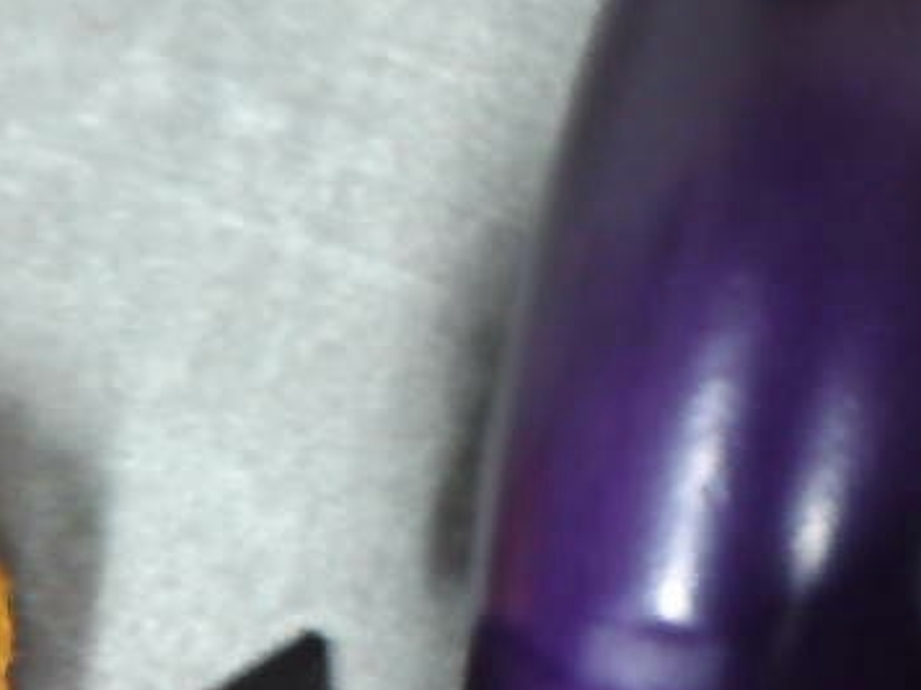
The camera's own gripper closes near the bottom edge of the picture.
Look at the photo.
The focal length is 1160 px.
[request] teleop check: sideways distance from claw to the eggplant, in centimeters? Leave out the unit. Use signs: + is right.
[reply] 1.0
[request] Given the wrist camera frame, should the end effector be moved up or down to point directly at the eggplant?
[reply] up
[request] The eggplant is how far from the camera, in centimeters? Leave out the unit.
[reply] 8.1
